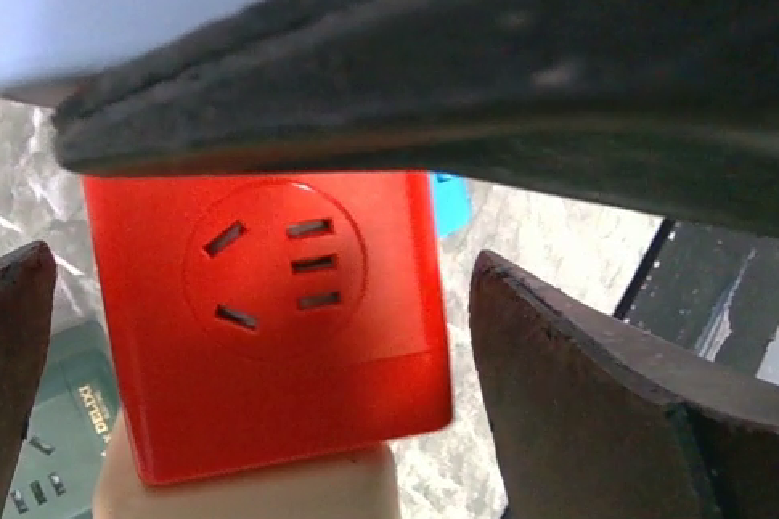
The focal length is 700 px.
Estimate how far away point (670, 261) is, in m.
0.415
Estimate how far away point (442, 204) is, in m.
0.334
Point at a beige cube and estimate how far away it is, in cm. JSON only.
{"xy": [254, 511], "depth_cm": 12.6}
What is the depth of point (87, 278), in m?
0.291
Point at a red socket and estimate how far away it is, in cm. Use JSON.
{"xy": [270, 335], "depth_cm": 11.6}
